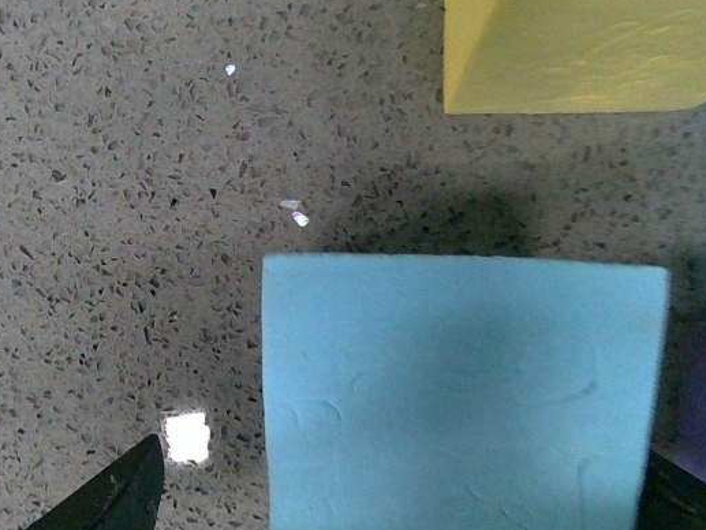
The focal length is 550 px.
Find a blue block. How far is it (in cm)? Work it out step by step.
Location: (460, 444)
Edge pixels: (266, 449), (647, 456)
Span in pixels = sqrt((647 - 266)**2 + (456 - 449)**2) = 381 px
True span ~ 5.2 cm
Depth = focal length * true span / span in pixels = 550 * 5.2 / 381 = 7.5 cm
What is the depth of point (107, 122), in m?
0.128
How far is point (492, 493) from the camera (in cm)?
7.5
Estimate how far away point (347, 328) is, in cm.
7.3
